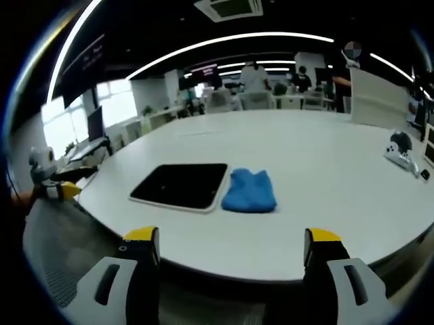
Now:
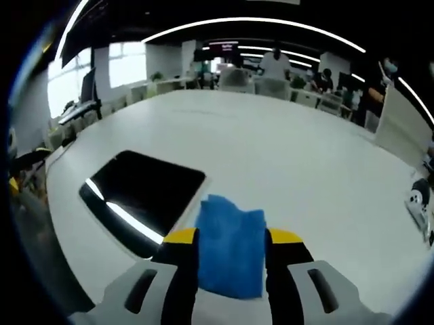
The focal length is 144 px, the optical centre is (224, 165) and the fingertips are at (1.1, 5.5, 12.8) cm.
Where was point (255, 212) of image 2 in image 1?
[261, 172]
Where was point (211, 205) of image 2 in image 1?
[236, 173]
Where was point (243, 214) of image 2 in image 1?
[254, 174]
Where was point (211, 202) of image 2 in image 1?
[235, 172]
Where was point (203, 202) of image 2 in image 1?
[231, 174]
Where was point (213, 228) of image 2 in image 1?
[239, 182]
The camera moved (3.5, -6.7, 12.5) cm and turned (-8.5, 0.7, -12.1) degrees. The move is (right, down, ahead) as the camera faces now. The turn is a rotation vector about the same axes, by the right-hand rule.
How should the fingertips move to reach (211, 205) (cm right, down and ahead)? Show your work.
Match in image 1: (236, 173)
Lens distortion: small
Without the rotation = (236, 173) rotated by (8.5, -0.7, 12.1) degrees = (235, 154)
Shift in y = 154 - 205 = -51 px
Pixels from centre = 154 - 165 = -11 px
Depth = (focal length × move down - pixels from centre × move ahead) / shift = (144 × (-6.7) - (-11) × 12.5) / (-51) = (-964.8 - (-137.5)) / (-51) = -827.3 / (-51) = 16.2 cm
Right of the camera ≈ -1.4 cm
Down from the camera ≈ 4.7 cm
Offset = (right, down, depth) - fingertips = (-1.4, 4.7, 16.2) - (1.1, 5.5, 12.8) = (-2.5, -0.8, 3.4) cm
Is that point where the fingertips would close? no
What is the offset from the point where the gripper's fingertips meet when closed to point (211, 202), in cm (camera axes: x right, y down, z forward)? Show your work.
Match in image 1: (235, 172)
Lens distortion: small
Without the rotation = (235, 172) rotated by (8.5, -0.7, 12.1) degrees = (234, 153)
Shift in y = 153 - 202 = -49 px
Pixels from centre = 153 - 165 = -12 px
Depth = (focal length × move down - pixels from centre × move ahead) / shift = (144 × (-6.7) - (-12) × 12.5) / (-49) = (-964.8 - (-150)) / (-49) = -814.8 / (-49) = 16.6 cm
Right of the camera = (x - centre x) × depth / focal length = (211 - 224) × 16.6 / 144 = -1.5 cm
Down from the camera = (y - centre y) × depth / focal length = (202 - 165) × 16.6 / 144 = 4.3 cm
Offset = (right, down, depth) - fingertips = (-1.5, 4.3, 16.6) - (1.1, 5.5, 12.8) = (-2.6, -1.2, 3.8) cm
Is that point where the fingertips would close? no
